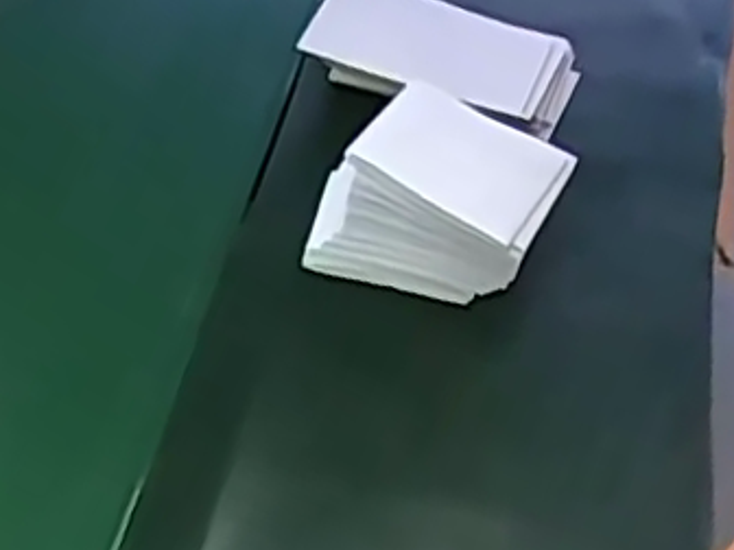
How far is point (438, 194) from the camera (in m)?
0.684
